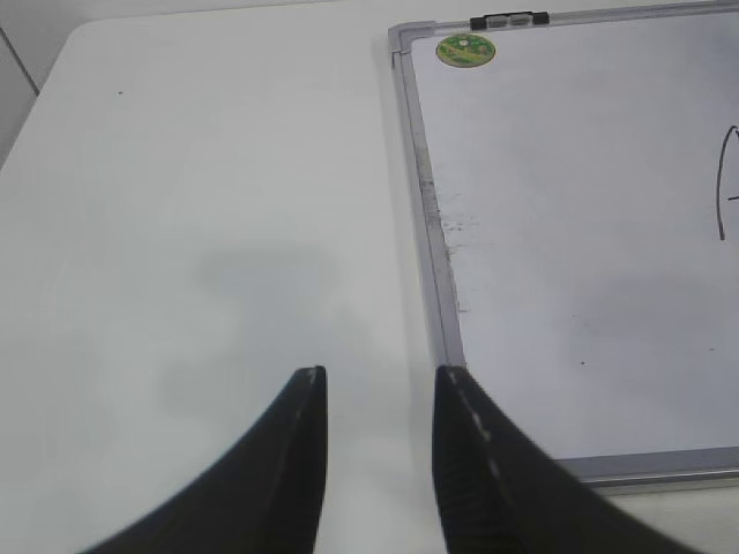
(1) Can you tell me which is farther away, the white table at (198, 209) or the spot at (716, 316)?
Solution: the white table at (198, 209)
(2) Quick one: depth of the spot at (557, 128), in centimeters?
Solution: 45.4 centimeters
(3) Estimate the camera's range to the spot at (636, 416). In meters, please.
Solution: 0.308 meters
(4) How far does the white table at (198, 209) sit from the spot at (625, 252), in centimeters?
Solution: 30.4 centimeters
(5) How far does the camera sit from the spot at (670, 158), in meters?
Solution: 0.426 meters
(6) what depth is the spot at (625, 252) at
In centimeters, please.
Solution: 37.6 centimeters
